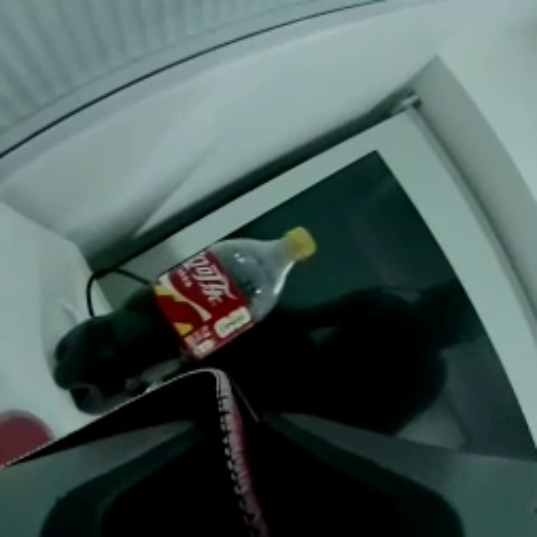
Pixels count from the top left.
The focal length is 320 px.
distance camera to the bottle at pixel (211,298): 240 millimeters
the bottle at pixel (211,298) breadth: 73 millimeters
